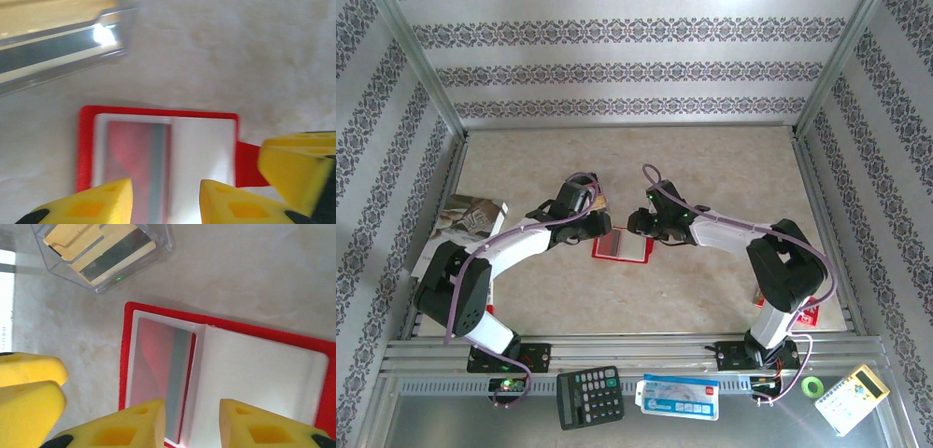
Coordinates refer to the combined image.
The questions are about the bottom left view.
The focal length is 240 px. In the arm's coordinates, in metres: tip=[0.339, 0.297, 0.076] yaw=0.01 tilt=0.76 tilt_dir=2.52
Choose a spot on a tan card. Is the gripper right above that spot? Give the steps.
Tan card: pixel (95, 228)
Where the gripper would land: (252, 378)
Error right in the image ≈ -0.109 m
Error up in the image ≈ 0.102 m
Image right, in the arm's axes = (cos(yaw), sin(yaw)) = (cos(0.01), sin(0.01)) = (1.000, 0.010)
Image up, in the arm's axes = (-sin(yaw), cos(yaw)) = (-0.010, 1.000)
Move = error right · image right + error up · image up = -0.109 · (1.000, 0.010) + 0.102 · (-0.010, 1.000) = (-0.110, 0.101) m
Goal = tip + move = (0.339, 0.297) + (-0.110, 0.101) = (0.229, 0.398) m
Distance to move = √((-0.110)² + 0.101²) = 0.149 m
Lined up (within 0.02 m)? 0.149 ≥ 0.02, so no
